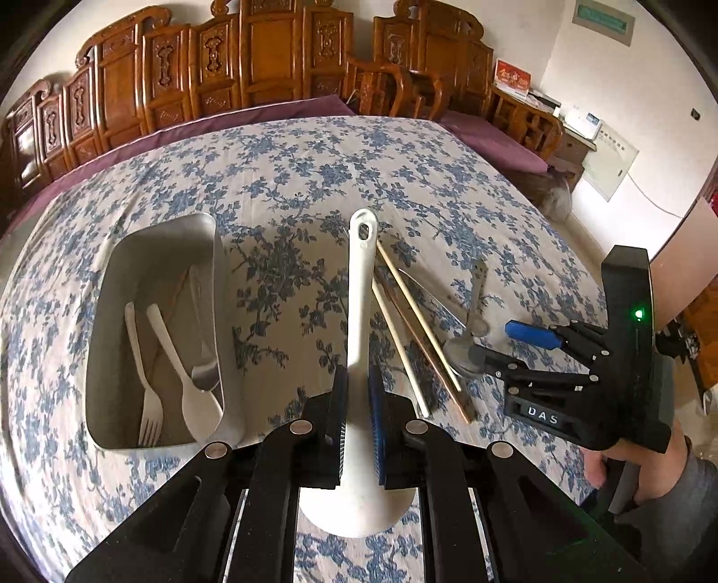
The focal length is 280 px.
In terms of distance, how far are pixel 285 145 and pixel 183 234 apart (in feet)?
0.96

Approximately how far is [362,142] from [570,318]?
0.45 metres

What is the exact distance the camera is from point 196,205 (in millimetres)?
310

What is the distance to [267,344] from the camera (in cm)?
22.0

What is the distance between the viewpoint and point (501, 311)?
268 mm

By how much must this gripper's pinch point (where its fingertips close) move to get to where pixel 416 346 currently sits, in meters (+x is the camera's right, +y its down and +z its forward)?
(0.051, 0.001, 0.104)

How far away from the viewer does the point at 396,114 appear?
0.65 meters

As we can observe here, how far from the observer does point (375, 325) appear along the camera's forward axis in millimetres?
242

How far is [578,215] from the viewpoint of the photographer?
1283 mm

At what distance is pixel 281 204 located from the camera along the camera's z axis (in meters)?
0.32

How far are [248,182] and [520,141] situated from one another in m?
1.31

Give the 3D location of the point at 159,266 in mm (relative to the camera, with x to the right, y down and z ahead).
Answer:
(-216, -42, 241)

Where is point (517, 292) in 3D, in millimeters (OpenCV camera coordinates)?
(188, -15, 288)

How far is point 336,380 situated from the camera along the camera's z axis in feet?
0.35

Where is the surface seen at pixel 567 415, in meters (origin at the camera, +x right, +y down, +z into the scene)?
(0.117, 0.062, 0.112)

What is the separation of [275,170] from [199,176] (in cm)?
12.8

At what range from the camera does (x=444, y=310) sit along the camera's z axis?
10.23 inches

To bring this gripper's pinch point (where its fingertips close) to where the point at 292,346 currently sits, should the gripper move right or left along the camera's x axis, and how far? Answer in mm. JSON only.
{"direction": "left", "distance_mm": 54}

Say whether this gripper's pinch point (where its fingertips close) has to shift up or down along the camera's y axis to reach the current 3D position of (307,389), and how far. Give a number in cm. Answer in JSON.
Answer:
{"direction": "down", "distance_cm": 3.0}

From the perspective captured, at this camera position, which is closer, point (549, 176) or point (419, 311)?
point (419, 311)

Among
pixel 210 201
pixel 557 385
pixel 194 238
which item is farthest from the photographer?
pixel 210 201

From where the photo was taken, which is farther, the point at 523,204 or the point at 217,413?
the point at 523,204

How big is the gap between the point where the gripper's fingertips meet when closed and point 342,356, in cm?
9.3

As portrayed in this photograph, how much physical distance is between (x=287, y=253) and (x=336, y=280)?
0.06 m

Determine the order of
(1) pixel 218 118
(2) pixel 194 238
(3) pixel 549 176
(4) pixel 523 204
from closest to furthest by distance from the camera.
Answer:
(2) pixel 194 238 < (4) pixel 523 204 < (1) pixel 218 118 < (3) pixel 549 176

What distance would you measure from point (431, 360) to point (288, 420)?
0.12 metres

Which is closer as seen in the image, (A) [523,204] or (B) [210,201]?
(B) [210,201]
